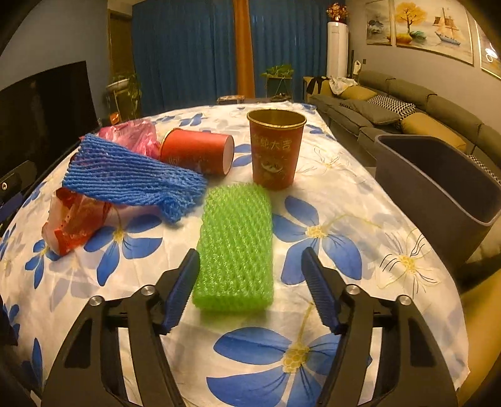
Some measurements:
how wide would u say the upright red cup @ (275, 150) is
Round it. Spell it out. Five centimetres
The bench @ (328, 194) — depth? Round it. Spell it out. Twenty-one centimetres
